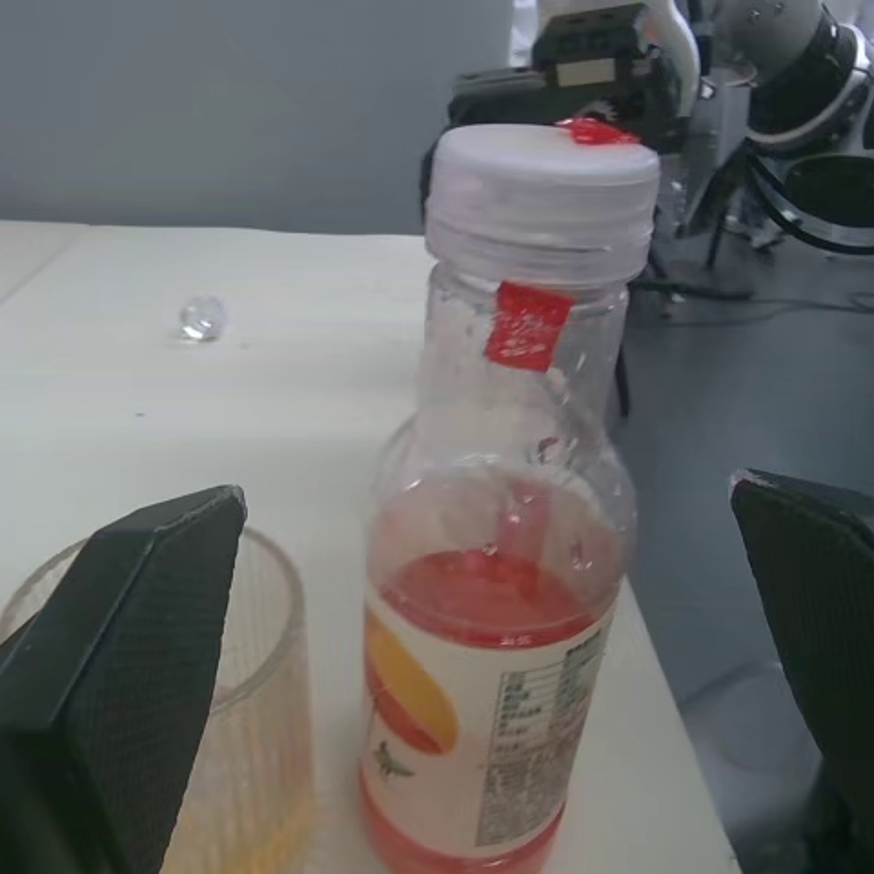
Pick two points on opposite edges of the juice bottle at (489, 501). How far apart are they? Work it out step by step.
True span ~ 5.9 cm
Edge pixels: (375, 494), (635, 511)
Apparent span = sqrt((635 - 375)**2 + (511 - 494)**2) = 261 px
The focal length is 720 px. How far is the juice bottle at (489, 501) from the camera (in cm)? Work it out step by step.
Depth = focal length * true span / apparent span = 720 * 5.9 / 261 = 16.3 cm
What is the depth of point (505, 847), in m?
0.190
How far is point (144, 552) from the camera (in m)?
0.073
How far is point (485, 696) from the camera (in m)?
0.162
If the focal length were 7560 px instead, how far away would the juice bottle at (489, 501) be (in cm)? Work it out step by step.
Depth = focal length * true span / apparent span = 7560 * 5.9 / 261 = 170.9 cm
